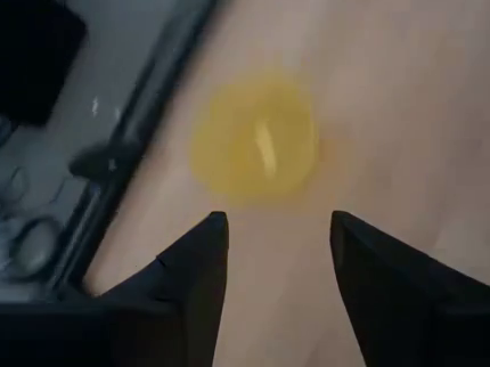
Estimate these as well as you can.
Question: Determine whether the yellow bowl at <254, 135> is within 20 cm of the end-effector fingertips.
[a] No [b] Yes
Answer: [a]

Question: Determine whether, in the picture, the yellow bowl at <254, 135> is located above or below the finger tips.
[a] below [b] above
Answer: [b]

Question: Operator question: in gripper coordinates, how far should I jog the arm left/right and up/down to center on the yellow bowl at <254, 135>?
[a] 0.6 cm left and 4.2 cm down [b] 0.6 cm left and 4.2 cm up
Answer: [a]

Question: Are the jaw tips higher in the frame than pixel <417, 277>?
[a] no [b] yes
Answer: [b]

